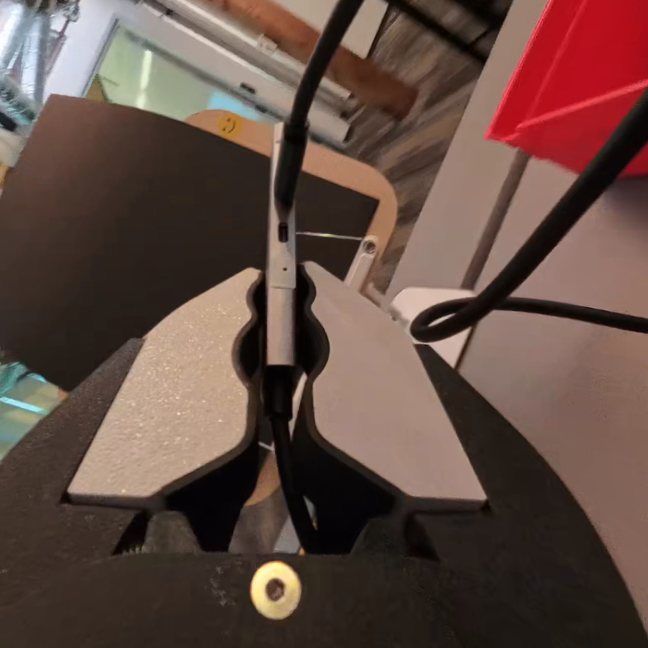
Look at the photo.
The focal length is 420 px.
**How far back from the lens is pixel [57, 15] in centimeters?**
Roughly 310.3 cm.

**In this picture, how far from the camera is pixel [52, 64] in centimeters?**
Roughly 315.0 cm.

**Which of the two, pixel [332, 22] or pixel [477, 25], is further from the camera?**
Pixel [477, 25].

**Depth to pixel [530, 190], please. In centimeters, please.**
Roughly 43.6 cm.

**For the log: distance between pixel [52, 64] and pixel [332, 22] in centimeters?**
Roughly 441.1 cm.

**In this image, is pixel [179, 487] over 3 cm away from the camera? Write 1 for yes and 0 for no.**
1

